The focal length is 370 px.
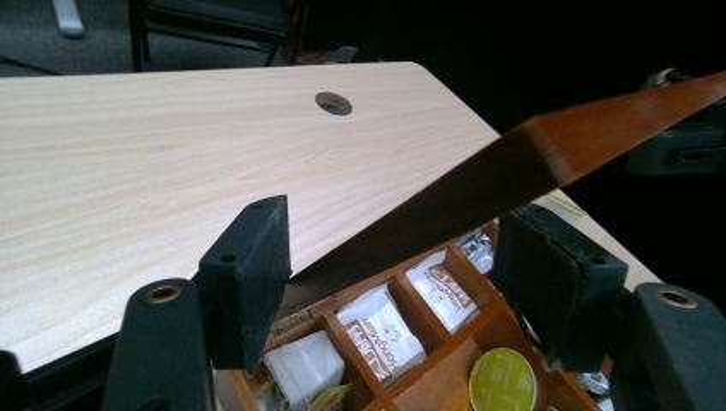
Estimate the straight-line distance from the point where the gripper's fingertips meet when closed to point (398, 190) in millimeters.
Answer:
298

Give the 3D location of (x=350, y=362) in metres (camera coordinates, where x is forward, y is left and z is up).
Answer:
(0.212, 0.006, -0.090)

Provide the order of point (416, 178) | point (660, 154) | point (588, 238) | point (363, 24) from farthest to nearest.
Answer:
point (363, 24), point (416, 178), point (660, 154), point (588, 238)

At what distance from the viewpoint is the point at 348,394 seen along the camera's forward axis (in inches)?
8.53

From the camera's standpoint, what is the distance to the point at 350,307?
24.2 cm

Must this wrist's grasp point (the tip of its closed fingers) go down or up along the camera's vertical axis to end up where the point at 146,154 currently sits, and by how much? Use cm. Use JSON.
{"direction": "up", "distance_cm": 5.0}

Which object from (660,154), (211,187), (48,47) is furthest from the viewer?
(48,47)

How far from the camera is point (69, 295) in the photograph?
0.228 meters

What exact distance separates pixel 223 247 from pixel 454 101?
58.5 centimetres

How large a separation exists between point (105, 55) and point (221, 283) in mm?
1582

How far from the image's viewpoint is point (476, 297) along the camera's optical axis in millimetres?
290

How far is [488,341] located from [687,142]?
0.186 metres

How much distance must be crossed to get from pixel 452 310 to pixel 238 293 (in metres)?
0.230

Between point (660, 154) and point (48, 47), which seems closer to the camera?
point (660, 154)

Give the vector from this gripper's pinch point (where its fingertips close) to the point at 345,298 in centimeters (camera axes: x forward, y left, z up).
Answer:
(12.4, 2.1, -5.3)

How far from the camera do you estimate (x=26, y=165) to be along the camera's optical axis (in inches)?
10.74

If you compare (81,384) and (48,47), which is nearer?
(81,384)

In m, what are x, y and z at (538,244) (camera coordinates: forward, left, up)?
(0.079, -0.038, -0.008)

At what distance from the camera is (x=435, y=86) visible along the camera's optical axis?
0.617 m

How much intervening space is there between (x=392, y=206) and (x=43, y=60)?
137.1 centimetres

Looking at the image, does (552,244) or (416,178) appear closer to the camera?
(552,244)

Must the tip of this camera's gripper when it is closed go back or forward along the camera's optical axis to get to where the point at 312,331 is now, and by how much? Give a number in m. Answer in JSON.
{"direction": "forward", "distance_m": 0.112}

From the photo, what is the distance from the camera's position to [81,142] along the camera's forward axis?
0.302m

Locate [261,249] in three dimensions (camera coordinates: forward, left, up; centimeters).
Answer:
(7.9, 2.1, -0.9)

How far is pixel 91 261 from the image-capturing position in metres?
0.246

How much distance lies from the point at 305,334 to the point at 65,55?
1.482m

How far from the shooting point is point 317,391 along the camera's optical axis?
7.83 inches
